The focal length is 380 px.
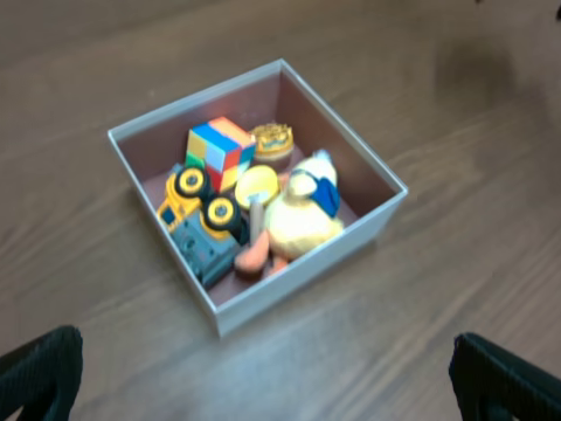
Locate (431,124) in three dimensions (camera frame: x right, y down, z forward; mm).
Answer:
(193, -110, 489)

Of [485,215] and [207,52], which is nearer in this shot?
[485,215]

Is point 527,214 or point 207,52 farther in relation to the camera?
point 207,52

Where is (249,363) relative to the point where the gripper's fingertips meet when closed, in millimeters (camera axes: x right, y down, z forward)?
(-24, 100, 236)

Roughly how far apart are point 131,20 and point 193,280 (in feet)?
1.46

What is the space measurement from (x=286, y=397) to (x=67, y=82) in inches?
17.77

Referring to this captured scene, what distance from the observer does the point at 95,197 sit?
39.7 cm

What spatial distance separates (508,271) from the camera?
1.303 ft

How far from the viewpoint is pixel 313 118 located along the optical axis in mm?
395

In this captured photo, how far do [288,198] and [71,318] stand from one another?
22.4 centimetres

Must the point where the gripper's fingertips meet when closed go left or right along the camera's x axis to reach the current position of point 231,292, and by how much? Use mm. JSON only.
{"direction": "left", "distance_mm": 42}

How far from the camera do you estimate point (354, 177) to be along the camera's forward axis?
38.5 cm

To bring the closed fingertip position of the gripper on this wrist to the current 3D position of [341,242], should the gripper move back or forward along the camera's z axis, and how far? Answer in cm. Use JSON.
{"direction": "forward", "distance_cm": 22.3}

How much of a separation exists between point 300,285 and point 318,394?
9.6 cm

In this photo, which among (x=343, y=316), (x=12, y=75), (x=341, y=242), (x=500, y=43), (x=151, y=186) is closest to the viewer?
(x=341, y=242)

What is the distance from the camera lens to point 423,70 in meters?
0.54

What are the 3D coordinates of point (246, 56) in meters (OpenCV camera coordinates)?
(-0.048, -0.212, 0.522)

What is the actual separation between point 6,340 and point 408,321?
0.36 m

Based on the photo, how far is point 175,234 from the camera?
335 mm

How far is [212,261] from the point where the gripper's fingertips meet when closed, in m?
0.23

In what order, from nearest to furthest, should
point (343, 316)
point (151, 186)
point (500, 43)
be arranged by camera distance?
point (343, 316)
point (151, 186)
point (500, 43)

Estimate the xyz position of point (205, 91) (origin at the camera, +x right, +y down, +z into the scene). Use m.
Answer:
(-0.073, -0.114, 0.364)

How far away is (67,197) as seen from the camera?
1.294 feet

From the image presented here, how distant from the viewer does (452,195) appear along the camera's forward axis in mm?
437

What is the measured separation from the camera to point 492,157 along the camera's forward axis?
1.546 ft

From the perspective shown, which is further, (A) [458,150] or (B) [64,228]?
(A) [458,150]

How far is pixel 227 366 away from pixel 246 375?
0.02 metres
